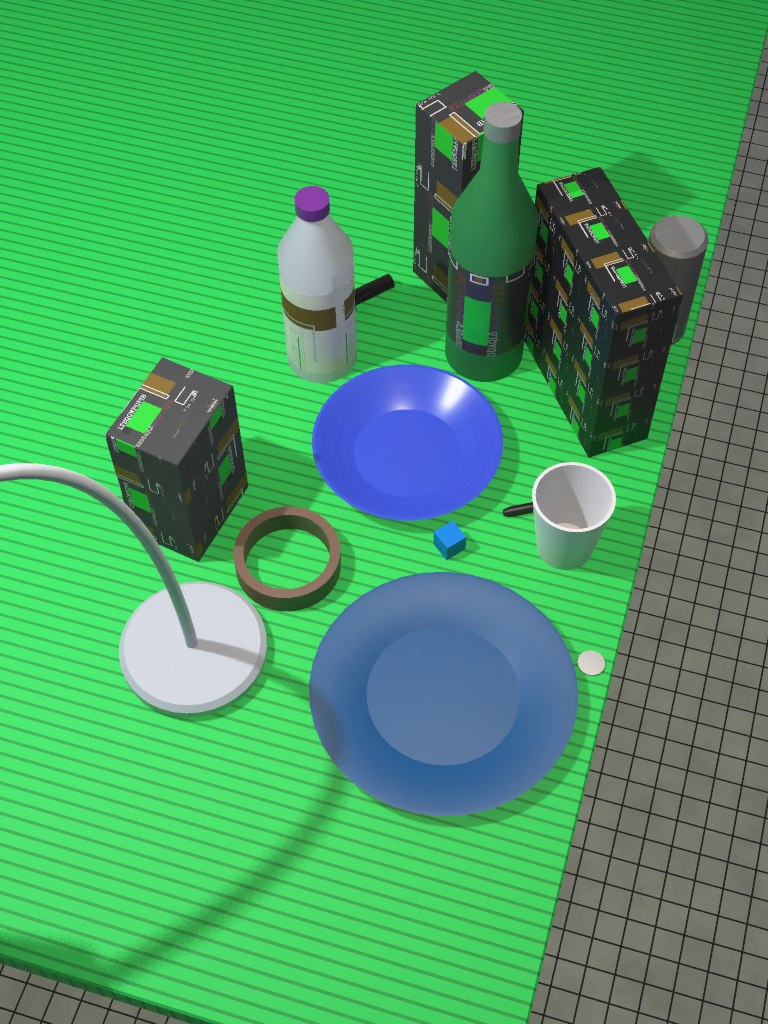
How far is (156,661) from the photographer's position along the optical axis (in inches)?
48.46

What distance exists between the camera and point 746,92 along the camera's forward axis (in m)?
1.627

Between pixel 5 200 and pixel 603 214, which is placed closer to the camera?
pixel 603 214

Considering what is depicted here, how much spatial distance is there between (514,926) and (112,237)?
812 millimetres

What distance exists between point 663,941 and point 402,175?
99.0 cm

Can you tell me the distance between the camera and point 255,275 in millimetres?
1486

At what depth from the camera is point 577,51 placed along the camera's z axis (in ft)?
5.463

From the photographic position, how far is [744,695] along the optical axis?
2.009 metres

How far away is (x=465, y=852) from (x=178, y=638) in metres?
0.300

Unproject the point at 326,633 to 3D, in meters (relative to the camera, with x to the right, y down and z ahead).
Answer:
(-0.049, 0.103, 1.247)

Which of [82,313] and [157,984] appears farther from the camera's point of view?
[82,313]

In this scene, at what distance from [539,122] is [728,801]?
0.914 m

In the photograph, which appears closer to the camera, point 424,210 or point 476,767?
point 476,767

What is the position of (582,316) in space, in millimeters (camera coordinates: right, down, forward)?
(171, -169, 1264)

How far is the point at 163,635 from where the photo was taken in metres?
1.244

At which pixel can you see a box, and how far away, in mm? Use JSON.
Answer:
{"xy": [599, 311], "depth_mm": 1223}

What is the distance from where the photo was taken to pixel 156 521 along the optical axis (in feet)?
4.189

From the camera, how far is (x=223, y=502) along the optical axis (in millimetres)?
1303
